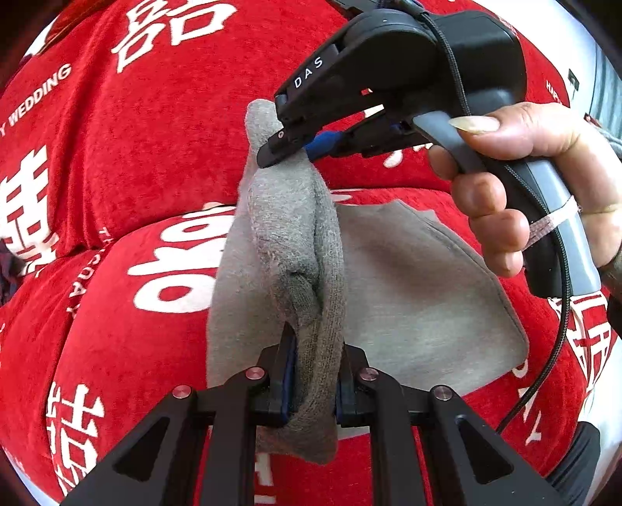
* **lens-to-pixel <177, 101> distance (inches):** 10
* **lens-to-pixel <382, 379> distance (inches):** 3
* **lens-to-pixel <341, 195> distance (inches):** 16
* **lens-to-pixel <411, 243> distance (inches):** 10
